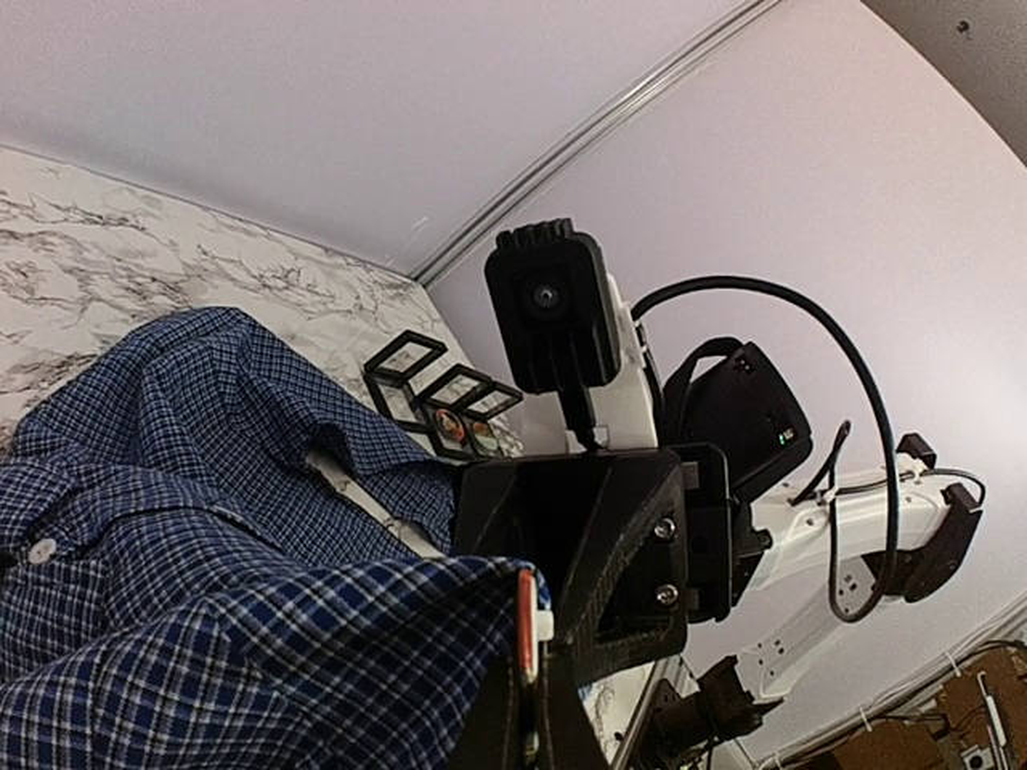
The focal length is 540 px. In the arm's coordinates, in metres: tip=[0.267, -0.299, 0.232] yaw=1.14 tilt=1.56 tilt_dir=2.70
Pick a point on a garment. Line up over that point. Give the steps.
Garment: at (209, 610)
Where the gripper would land: (364, 745)
Offset right in the image ≈ -0.046 m
Offset up in the image ≈ 0.019 m
Image right, in the arm's axes = (cos(yaw), sin(yaw)) = (cos(1.14), sin(1.14)) = (0.418, 0.909)
Image up, in the arm's axes = (-sin(yaw), cos(yaw)) = (-0.909, 0.418)
Move = offset right × image right + offset up × image up = -0.046 × (0.418, 0.909) + 0.019 × (-0.909, 0.418) = (-0.036, -0.034) m
New position = tip + move = (0.267, -0.299) + (-0.036, -0.034) = (0.231, -0.333) m
Length of the move = √((-0.036)² + (-0.034)²) = 0.050 m
Lined up to begin with (within 0.02 m)? 0.050 ≥ 0.02, so no
